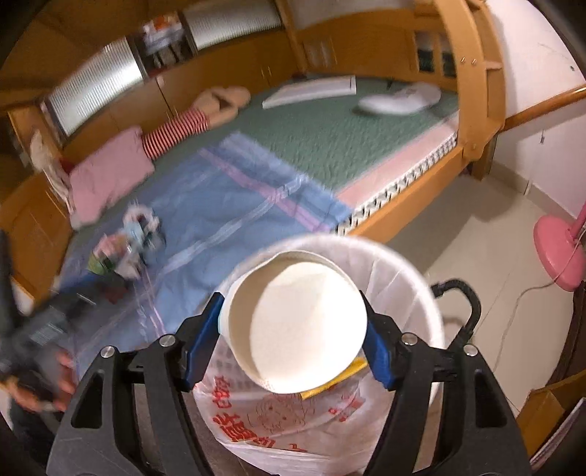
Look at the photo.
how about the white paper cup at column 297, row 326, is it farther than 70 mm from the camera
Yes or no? Yes
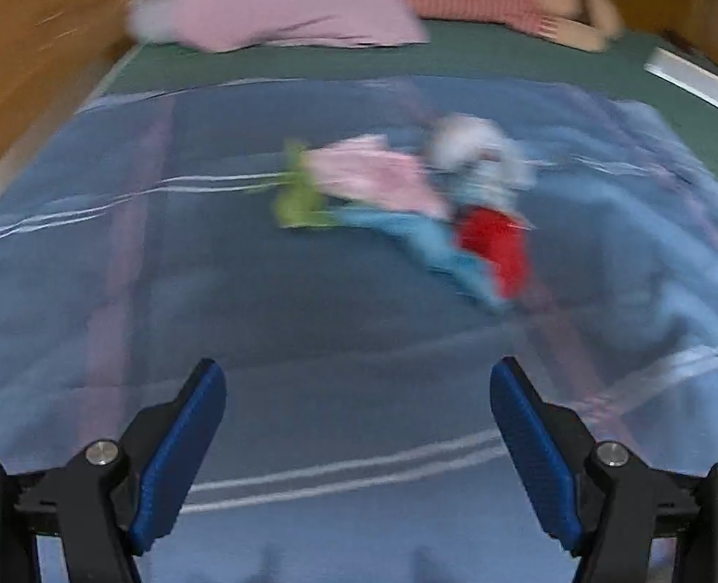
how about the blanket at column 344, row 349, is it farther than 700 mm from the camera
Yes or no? No
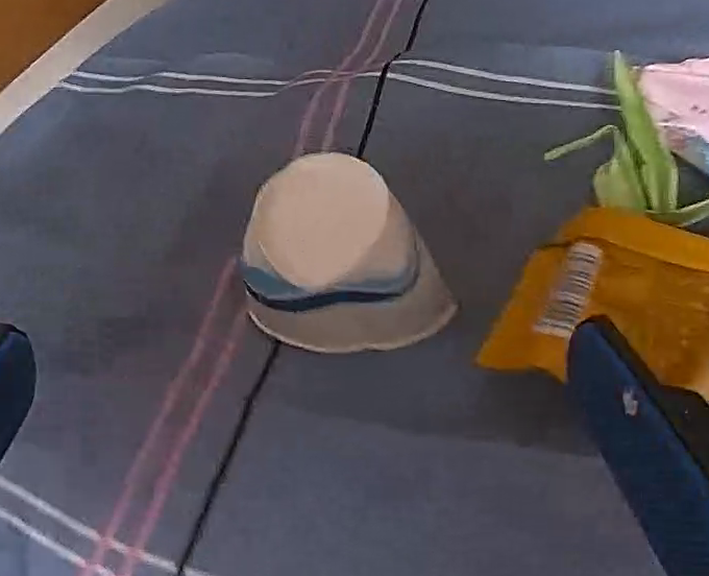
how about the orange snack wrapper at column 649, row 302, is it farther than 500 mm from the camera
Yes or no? No
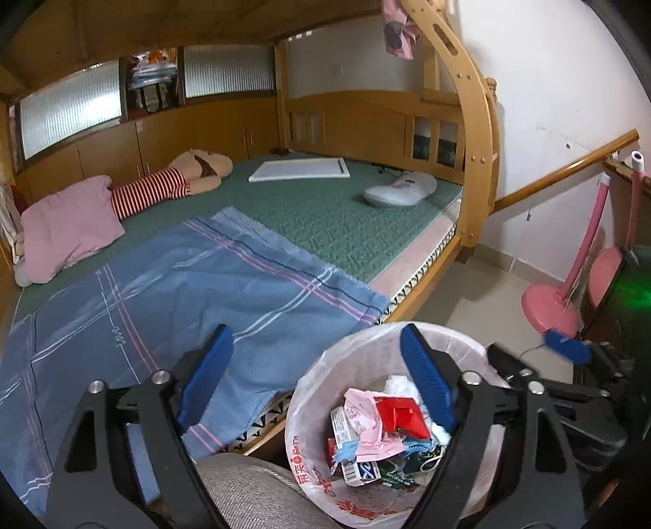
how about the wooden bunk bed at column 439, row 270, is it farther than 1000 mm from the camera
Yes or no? No
